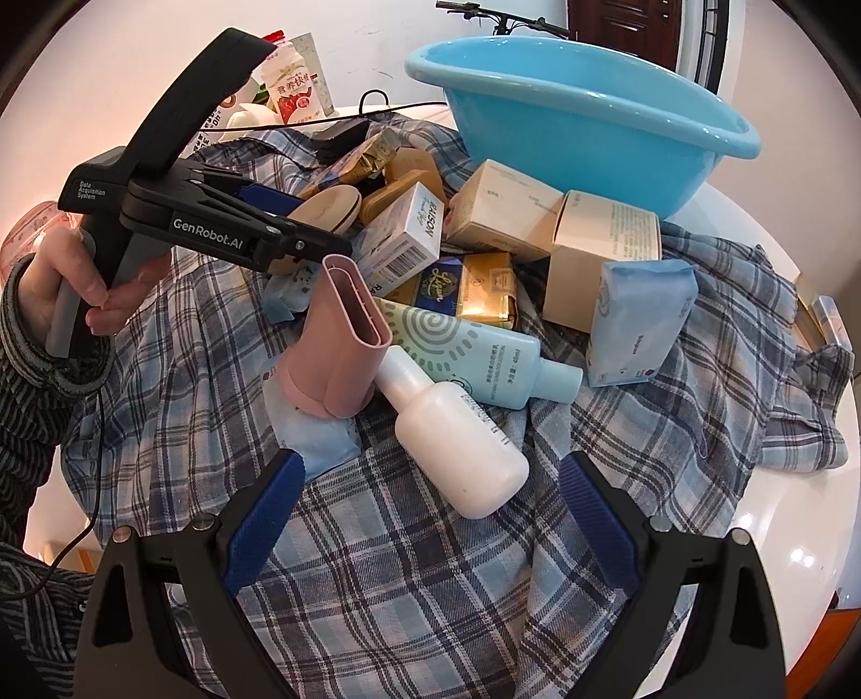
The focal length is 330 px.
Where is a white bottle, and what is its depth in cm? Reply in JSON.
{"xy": [467, 457], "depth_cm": 12.9}
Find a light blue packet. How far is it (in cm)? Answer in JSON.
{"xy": [324, 445], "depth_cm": 16.1}
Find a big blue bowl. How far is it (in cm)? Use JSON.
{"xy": [596, 102], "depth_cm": 10.2}
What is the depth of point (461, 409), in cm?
13.9
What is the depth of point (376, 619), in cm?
13.0
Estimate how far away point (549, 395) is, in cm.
15.3
